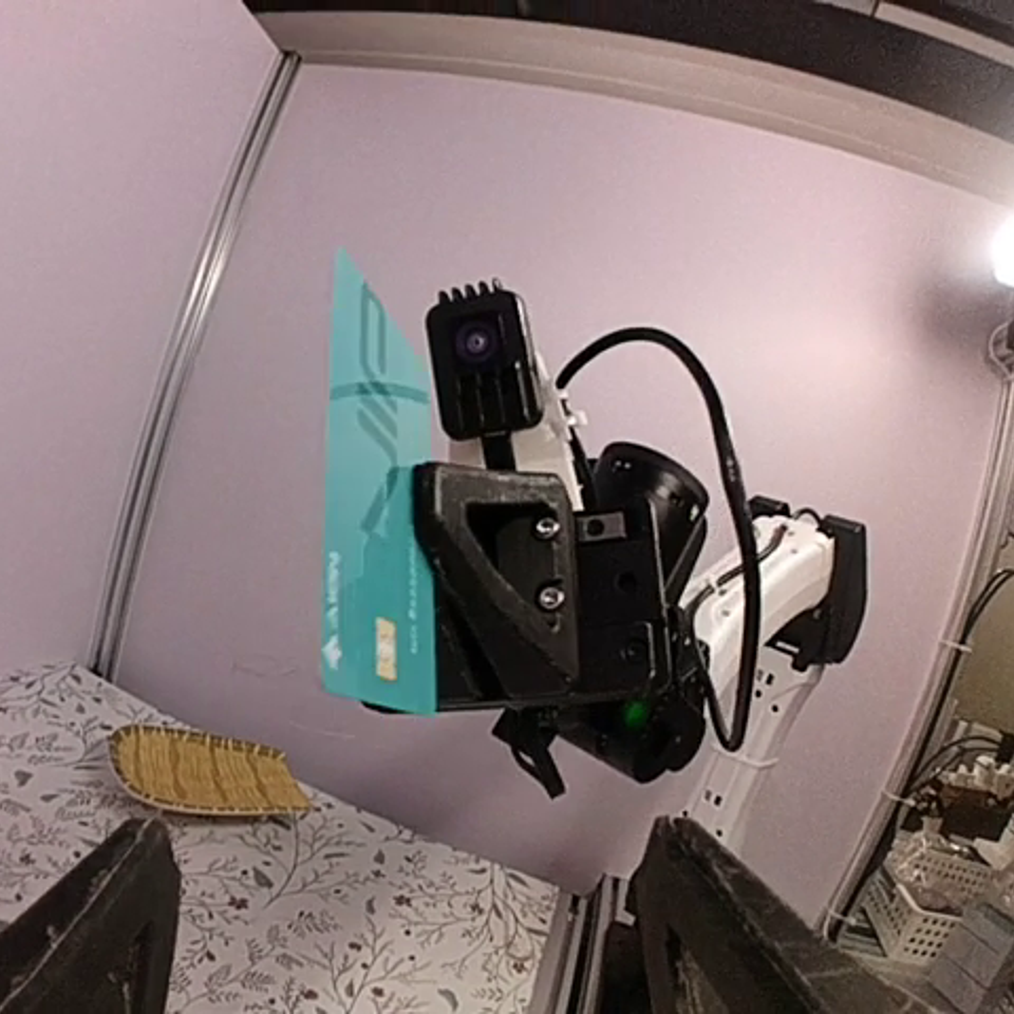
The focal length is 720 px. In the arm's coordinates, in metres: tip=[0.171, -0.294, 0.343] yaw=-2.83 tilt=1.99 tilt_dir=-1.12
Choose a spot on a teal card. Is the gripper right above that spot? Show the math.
Teal card: at (379, 645)
Going straight down, the gripper lands: below the picture
Error right in the picture ~ -0.014 m
Error up in the picture ~ 0.033 m
Picture right, in the arm's axes = (cos(yaw), sin(yaw)) = (cos(-2.83), sin(-2.83)) = (-0.952, -0.307)
Picture up, in the arm's axes = (-sin(yaw), cos(yaw)) = (0.307, -0.952)
Move = error right * picture right + error up * picture up = -0.014 * (-0.952, -0.307) + 0.033 * (0.307, -0.952) = (0.023, -0.027) m
Goal = tip + move = (0.171, -0.294) + (0.023, -0.027) = (0.194, -0.321) m
Length of the move = sqrt(0.023**2 + (-0.027)**2) = 0.035 m
Lined up (within 0.02 m)? 0.035 >= 0.02, so no
